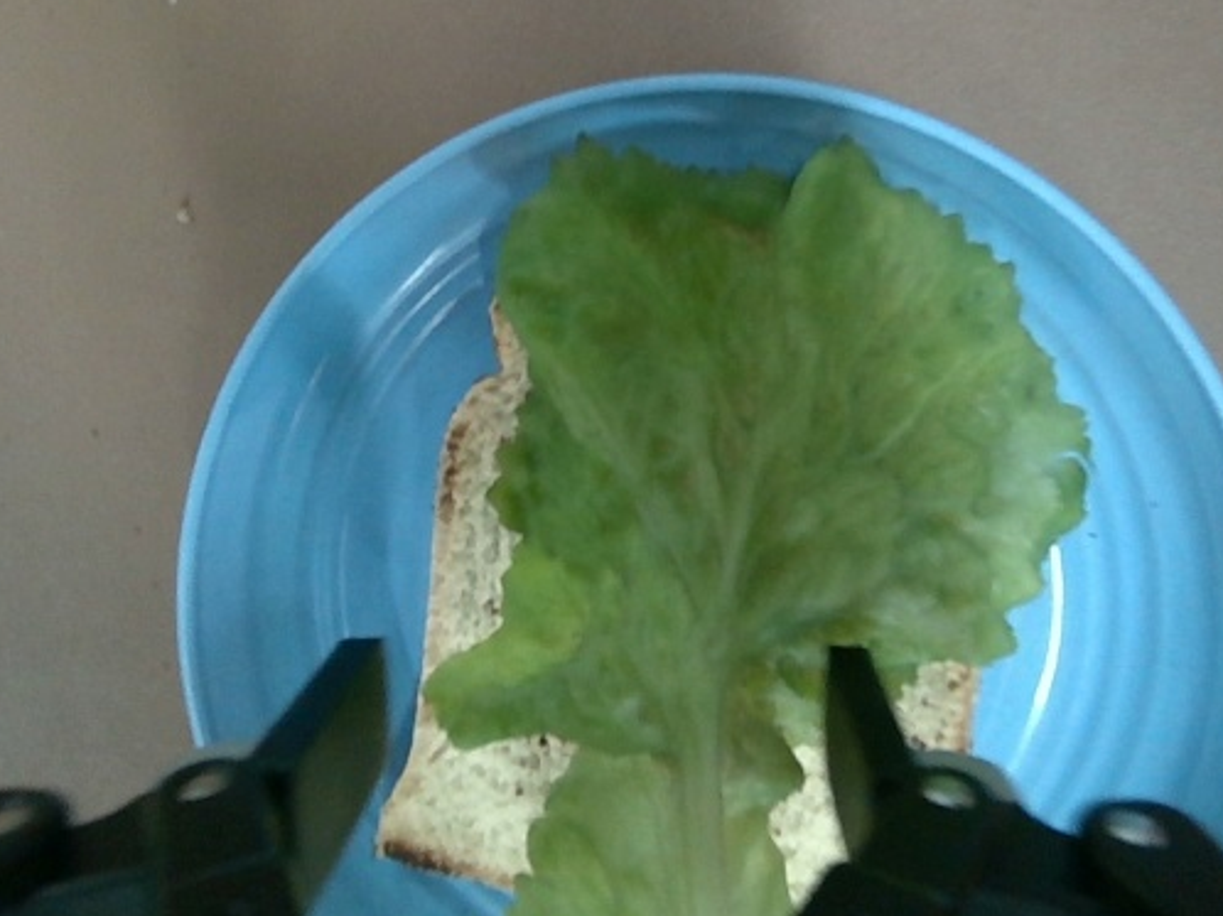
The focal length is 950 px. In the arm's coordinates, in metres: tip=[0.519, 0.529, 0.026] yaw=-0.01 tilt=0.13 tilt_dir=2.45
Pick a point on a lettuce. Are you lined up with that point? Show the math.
Lettuce: at (796, 443)
Spot straight below the gripper: (611, 684)
Offset right in the image: about 0.032 m
Offset up in the image: about 0.043 m
Image right, in the arm's axes = (cos(yaw), sin(yaw)) = (cos(-0.01), sin(-0.01)) = (1.000, -0.010)
Image up, in the arm's axes = (-sin(yaw), cos(yaw)) = (0.010, 1.000)
Move = offset right * image right + offset up * image up = 0.032 * (1.000, -0.010) + 0.043 * (0.010, 1.000) = (0.032, 0.043) m
Target = tip + move = (0.519, 0.529) + (0.032, 0.043) = (0.551, 0.572) m
Distance to move = sqrt(0.032^2 + 0.043^2) = 0.054 m
Lined up (within 0.02 m)? 0.054 >= 0.02, so no
